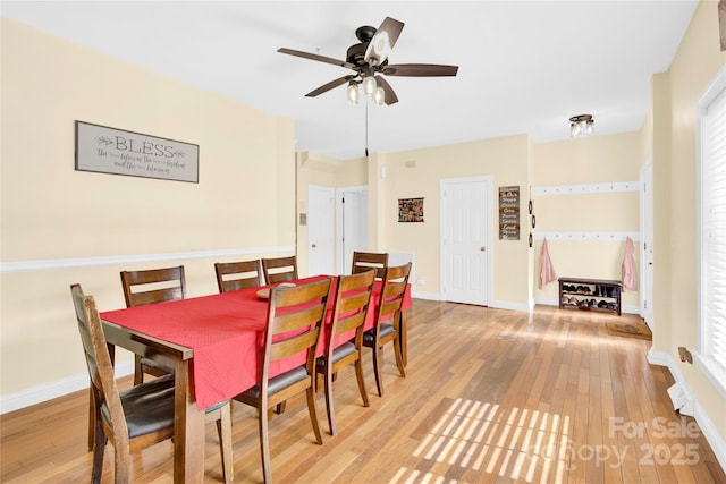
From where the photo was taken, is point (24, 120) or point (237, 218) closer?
point (24, 120)

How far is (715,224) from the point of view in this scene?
82.9 inches

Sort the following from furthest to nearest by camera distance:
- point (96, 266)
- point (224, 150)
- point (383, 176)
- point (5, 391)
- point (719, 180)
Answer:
point (383, 176), point (224, 150), point (96, 266), point (5, 391), point (719, 180)

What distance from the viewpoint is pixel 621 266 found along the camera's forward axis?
5.18 m

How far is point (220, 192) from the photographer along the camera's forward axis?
377cm

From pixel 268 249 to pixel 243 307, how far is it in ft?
7.38

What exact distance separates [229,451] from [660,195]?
3.81m

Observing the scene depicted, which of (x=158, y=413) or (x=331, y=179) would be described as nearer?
(x=158, y=413)

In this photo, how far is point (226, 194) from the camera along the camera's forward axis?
3.83 m

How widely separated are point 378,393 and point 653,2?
314 centimetres

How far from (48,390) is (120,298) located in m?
0.76

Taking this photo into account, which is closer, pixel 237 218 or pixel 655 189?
pixel 655 189

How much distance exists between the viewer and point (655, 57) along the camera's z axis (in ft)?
9.62

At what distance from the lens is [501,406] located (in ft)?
8.05

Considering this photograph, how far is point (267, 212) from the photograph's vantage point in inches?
169

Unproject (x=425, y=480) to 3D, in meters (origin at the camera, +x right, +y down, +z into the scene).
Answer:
(0.30, 1.15, 1.74)

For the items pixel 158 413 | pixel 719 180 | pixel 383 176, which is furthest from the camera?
pixel 383 176

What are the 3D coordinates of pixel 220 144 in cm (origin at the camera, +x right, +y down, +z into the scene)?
(-149, -102, 375)

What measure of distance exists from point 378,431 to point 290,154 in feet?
11.0

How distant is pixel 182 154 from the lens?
3396 mm

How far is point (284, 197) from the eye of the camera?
4.42 meters

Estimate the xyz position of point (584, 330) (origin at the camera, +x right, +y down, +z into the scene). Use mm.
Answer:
(2639, 1053, 4273)

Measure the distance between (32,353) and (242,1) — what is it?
2.78 meters
